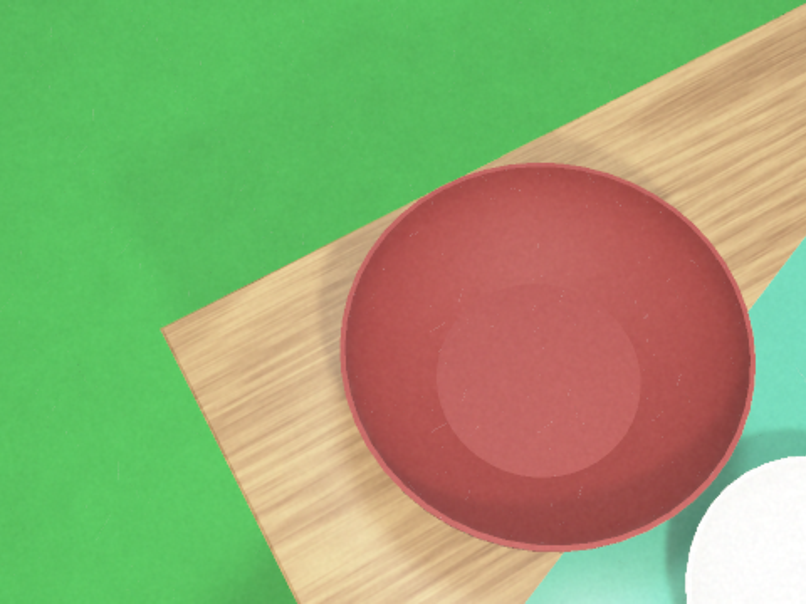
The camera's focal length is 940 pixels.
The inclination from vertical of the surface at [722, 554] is 53°.
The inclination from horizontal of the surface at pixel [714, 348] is 54°.
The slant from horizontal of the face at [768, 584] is 0°.
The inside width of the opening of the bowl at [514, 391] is 22.6 cm.
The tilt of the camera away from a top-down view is 24°.
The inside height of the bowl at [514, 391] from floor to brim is 6.2 cm.
